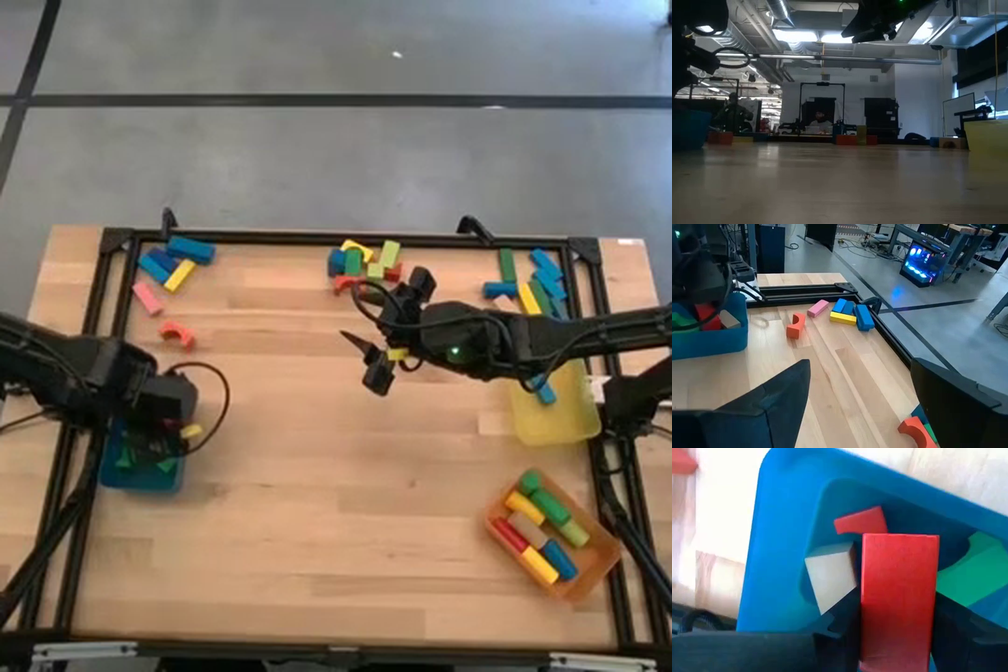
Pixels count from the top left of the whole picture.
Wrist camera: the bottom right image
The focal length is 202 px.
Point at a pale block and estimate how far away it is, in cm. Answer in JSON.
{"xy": [830, 575], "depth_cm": 12.8}
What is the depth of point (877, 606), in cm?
8.1
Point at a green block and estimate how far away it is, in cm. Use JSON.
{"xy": [976, 572], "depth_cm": 13.7}
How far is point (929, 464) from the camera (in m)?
0.134
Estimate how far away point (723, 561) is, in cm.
16.5
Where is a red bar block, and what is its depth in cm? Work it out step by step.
Position in the image: (899, 591)
Opposite edges: (861, 602), (934, 604)
Apparent size = √((934 − 861)² + (604 − 602)²) = 73 px
Real size ≈ 2.9 cm
Distance from the camera = focal length × real size / apparent size = 202 × 2.9 / 73 = 8.0 cm
